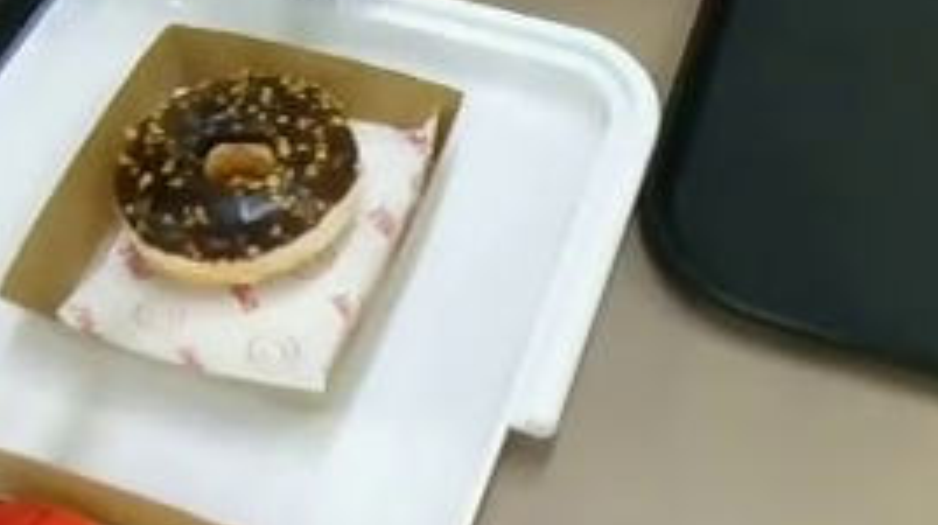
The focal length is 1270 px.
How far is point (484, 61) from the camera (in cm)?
51.8
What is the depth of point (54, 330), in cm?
45.9
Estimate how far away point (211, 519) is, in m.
0.381
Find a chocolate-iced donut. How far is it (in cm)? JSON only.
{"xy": [236, 180], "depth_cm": 45.1}
